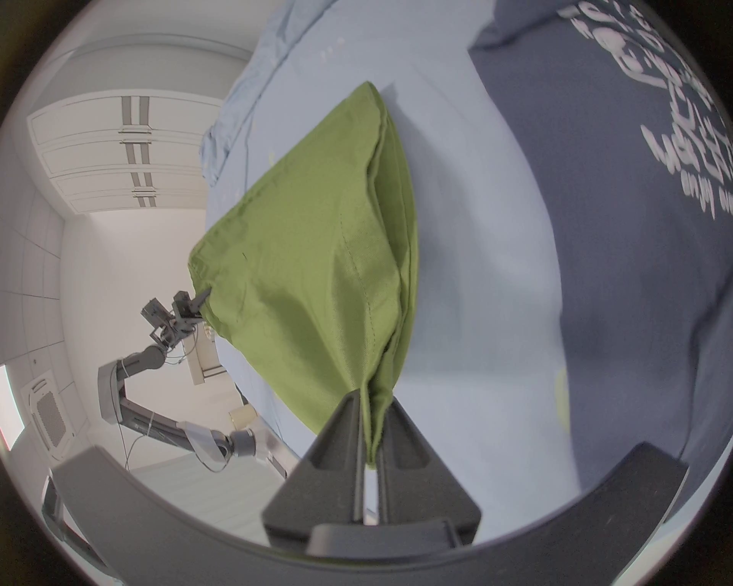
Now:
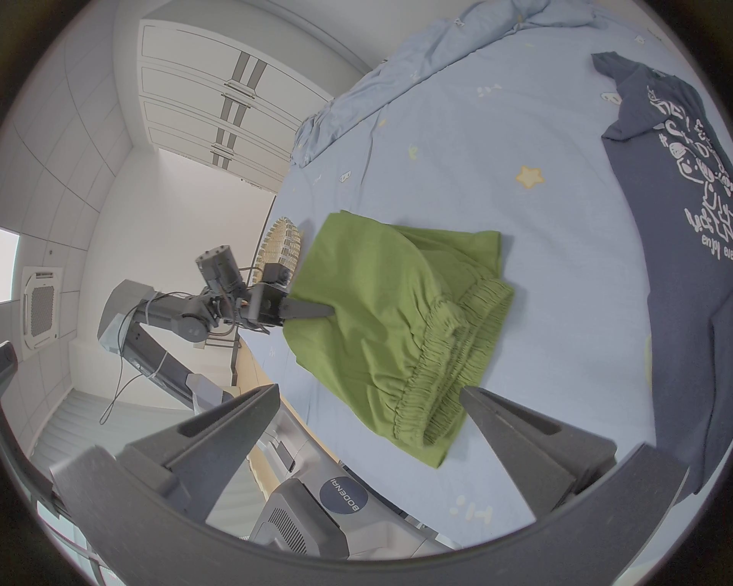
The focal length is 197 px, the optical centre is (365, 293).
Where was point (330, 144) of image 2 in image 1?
[226, 156]
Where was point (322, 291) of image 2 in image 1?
moved
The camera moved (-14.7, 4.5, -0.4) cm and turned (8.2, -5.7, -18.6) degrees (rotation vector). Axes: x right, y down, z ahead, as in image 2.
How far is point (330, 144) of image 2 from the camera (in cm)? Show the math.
In image 1: (226, 156)
Lens distortion: too large to triangulate
Depth by eye ≈ 68.4 cm
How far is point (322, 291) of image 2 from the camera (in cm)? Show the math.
In image 1: it moved, so can't triangulate
Depth by eye ≈ 25.5 cm
